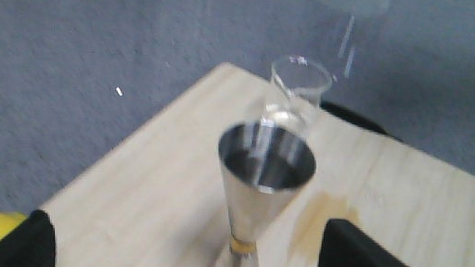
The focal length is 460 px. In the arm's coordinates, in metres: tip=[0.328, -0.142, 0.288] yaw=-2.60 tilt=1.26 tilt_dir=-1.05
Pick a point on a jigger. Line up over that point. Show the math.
Jigger: pixel (266, 163)
Where the gripper would land: below the picture
Offset right in the picture ≈ 0.046 m
Offset up in the picture ≈ 0.098 m
Picture right, in the arm's axes = (cos(yaw), sin(yaw)) = (cos(-2.60), sin(-2.60)) = (-0.857, -0.516)
Picture up, in the arm's axes = (-sin(yaw), cos(yaw)) = (0.516, -0.857)
Move = offset right * picture right + offset up * picture up = 0.046 * (-0.857, -0.516) + 0.098 * (0.516, -0.857) = (0.011, -0.108) m
Target = tip + move = (0.328, -0.142) + (0.011, -0.108) = (0.339, -0.250) m
Distance to move = sqrt(0.011^2 + (-0.108)^2) = 0.109 m
Already lined up (within 0.02 m)? 0.109 >= 0.02, so no
